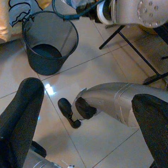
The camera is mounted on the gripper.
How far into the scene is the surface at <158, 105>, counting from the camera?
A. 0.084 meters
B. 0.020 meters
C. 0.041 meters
A
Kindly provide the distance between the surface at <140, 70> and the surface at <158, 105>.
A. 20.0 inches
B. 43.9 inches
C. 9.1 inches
B
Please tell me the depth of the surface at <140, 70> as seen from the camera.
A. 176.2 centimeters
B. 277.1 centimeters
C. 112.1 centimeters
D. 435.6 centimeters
C
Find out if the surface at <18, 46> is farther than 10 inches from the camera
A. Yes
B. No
A
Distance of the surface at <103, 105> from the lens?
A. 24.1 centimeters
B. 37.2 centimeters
B
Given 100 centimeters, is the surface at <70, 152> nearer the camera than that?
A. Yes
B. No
A
